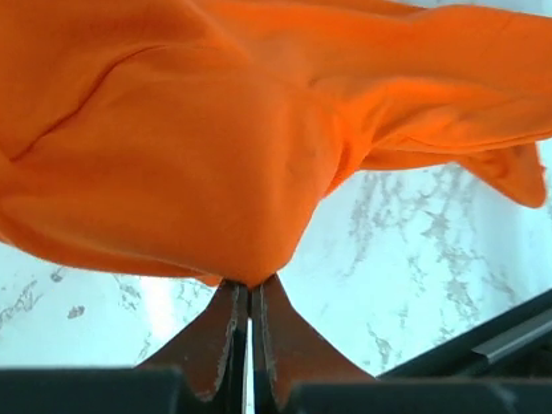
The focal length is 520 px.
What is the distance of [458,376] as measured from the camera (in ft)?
1.68

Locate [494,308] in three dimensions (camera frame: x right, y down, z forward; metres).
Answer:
(0.222, 0.103, 0.534)

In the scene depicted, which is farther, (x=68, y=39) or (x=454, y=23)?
(x=454, y=23)

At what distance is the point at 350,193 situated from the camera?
0.42 metres

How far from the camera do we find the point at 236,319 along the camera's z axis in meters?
0.10

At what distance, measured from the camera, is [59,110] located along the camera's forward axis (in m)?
0.23

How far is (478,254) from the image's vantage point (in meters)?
0.51

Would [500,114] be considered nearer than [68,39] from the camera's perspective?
No

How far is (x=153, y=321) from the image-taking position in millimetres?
343

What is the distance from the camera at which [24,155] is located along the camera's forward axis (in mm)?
223

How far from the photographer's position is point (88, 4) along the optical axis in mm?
246

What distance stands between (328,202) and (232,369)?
335 mm

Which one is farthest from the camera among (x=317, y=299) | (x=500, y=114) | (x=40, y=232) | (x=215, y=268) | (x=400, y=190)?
(x=400, y=190)

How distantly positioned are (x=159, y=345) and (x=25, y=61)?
19.8cm

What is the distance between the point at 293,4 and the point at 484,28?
0.13m

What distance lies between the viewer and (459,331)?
50.9cm

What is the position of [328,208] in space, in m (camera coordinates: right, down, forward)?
(0.040, 0.002, 0.409)

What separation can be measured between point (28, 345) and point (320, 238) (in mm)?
218

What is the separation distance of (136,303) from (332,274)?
160mm

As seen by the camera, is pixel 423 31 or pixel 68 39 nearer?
pixel 68 39

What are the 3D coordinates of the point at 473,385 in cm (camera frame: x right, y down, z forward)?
(1.3, 1.2, 3.4)

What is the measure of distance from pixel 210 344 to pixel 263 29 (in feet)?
0.85

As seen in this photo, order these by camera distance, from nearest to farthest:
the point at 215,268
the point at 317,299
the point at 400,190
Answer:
1. the point at 215,268
2. the point at 317,299
3. the point at 400,190
